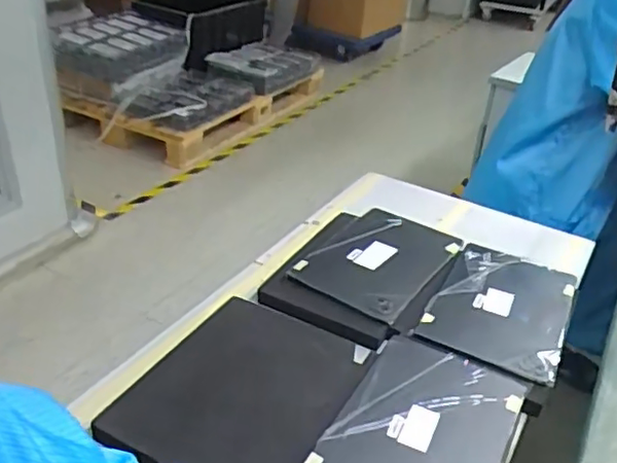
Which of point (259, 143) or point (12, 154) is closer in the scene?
point (12, 154)

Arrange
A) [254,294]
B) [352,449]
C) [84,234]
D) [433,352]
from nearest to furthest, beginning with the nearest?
[352,449] < [433,352] < [254,294] < [84,234]

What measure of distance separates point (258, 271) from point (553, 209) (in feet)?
2.188

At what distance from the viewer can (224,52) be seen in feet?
8.059

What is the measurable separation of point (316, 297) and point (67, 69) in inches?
70.66

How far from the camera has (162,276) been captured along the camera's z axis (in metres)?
1.734

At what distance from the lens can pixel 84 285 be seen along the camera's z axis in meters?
1.705

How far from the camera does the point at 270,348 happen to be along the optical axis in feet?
2.488

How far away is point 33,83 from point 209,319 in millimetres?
884

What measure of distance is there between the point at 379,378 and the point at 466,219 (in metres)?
0.415

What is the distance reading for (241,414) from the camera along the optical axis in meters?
0.673

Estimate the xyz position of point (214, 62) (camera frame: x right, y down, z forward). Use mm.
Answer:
(-378, -680, 2470)

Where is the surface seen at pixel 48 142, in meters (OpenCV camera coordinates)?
(-0.641, -0.220, 1.518)

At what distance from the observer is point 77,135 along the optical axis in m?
2.254

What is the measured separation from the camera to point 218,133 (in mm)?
2478

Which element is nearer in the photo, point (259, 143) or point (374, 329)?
point (374, 329)

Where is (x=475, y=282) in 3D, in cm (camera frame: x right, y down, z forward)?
(22.6, 6.9, 83.1)

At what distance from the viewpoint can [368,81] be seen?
8.983 feet

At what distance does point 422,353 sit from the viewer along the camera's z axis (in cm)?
73.0

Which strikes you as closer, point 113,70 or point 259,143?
point 113,70

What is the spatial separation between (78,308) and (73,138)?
81.1 centimetres

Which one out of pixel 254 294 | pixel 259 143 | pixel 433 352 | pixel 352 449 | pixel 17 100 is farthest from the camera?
pixel 259 143

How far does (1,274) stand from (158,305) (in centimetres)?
49.5
